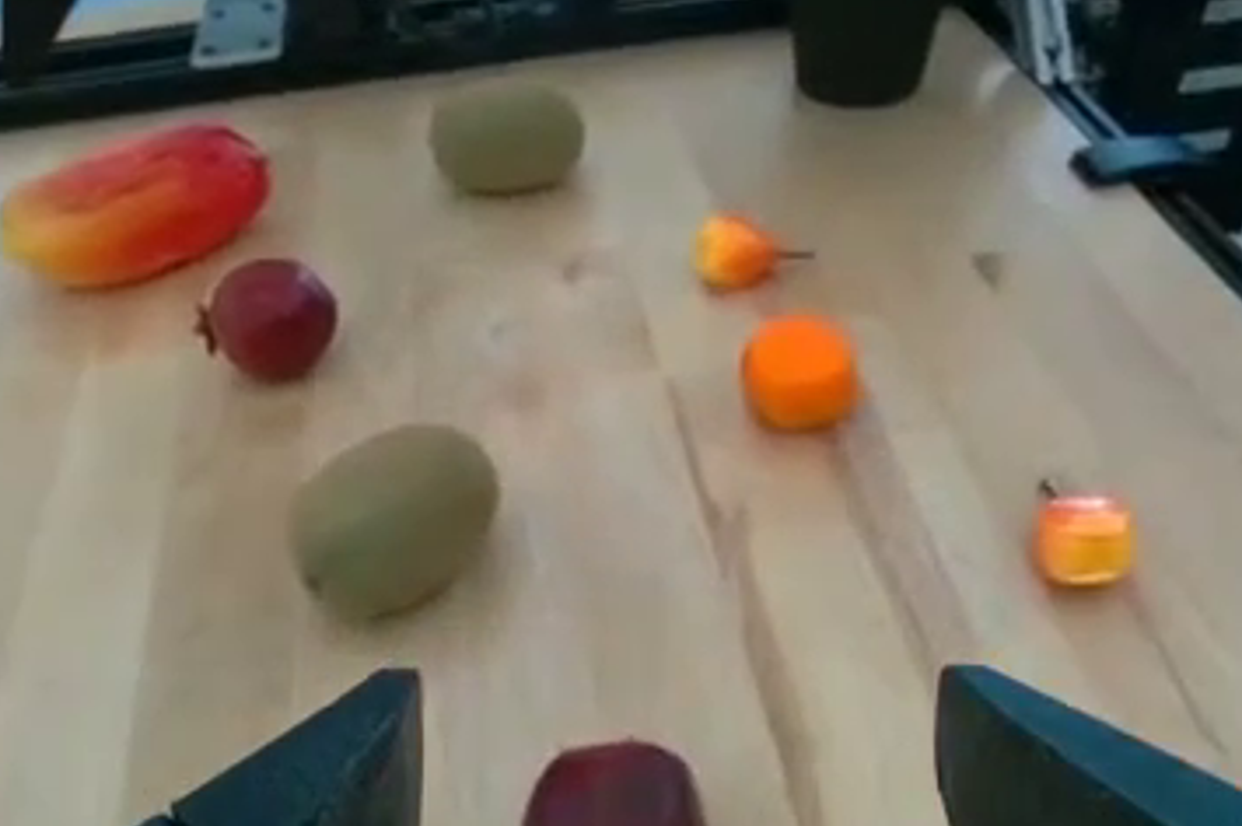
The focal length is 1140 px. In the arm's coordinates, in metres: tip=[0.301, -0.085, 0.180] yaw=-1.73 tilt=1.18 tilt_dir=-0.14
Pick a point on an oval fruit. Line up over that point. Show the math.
Oval fruit: pixel (397, 502)
Going straight down, the gripper lands: below the picture
Error right in the picture: about -0.071 m
Error up in the picture: about 0.186 m
Picture right, in the arm's axes = (cos(yaw), sin(yaw)) = (cos(-1.73), sin(-1.73)) = (-0.159, -0.987)
Picture up, in the arm's axes = (-sin(yaw), cos(yaw)) = (0.987, -0.159)
Move = error right * picture right + error up * picture up = -0.071 * (-0.159, -0.987) + 0.186 * (0.987, -0.159) = (0.195, 0.041) m
Target = tip + move = (0.301, -0.085) + (0.195, 0.041) = (0.496, -0.044) m
Length of the move = sqrt(0.195^2 + 0.041^2) = 0.199 m
Lined up to begin with (within 0.02 m)? 0.199 >= 0.02, so no
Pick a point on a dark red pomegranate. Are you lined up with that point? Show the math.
Dark red pomegranate: pixel (271, 309)
Going straight down, the gripper lands: below the picture
Error right in the picture: about -0.134 m
Error up in the picture: about 0.304 m
Picture right, in the arm's axes = (cos(yaw), sin(yaw)) = (cos(-1.73), sin(-1.73)) = (-0.159, -0.987)
Picture up, in the arm's axes = (-sin(yaw), cos(yaw)) = (0.987, -0.159)
Move = error right * picture right + error up * picture up = -0.134 * (-0.159, -0.987) + 0.304 * (0.987, -0.159) = (0.321, 0.084) m
Target = tip + move = (0.301, -0.085) + (0.321, 0.084) = (0.622, -0.001) m
Length of the move = sqrt(0.321^2 + 0.084^2) = 0.332 m
Lined up (within 0.02 m)? 0.332 >= 0.02, so no
